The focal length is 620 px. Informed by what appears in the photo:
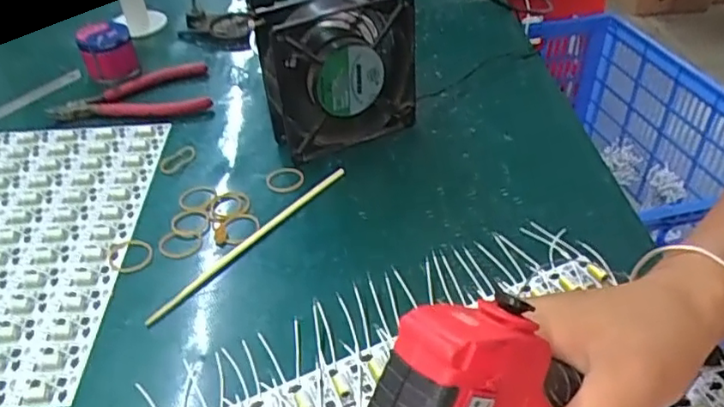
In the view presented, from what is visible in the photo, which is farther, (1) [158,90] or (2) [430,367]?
(1) [158,90]

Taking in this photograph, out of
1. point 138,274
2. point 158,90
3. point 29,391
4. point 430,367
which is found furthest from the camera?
point 158,90

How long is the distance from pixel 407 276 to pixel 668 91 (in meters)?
1.028

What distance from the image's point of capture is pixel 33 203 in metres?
0.483

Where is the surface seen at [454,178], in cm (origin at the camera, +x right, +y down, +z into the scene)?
(7.4, -2.0, 49.1)

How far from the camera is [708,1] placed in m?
2.043

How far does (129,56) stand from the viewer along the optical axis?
62.9 cm

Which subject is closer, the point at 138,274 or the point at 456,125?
the point at 138,274

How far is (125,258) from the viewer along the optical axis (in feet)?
1.432

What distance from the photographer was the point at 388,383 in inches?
7.57

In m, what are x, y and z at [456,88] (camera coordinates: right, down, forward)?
(0.089, -0.108, 0.577)

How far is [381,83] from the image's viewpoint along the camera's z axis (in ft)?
1.653

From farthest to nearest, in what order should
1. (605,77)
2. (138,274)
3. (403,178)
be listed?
(605,77) → (403,178) → (138,274)

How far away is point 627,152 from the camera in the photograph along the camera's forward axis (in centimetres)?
126.3

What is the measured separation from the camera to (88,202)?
0.483 meters

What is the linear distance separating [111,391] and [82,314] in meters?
0.064

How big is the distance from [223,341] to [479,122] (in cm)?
28.9

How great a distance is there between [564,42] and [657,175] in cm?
33.5

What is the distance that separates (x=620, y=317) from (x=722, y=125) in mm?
1064

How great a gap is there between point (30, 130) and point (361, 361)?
411mm

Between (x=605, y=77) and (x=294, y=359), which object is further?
(x=605, y=77)

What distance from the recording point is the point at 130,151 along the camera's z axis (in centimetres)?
53.2

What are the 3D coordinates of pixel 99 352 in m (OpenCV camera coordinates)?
(-0.161, 0.091, 0.378)
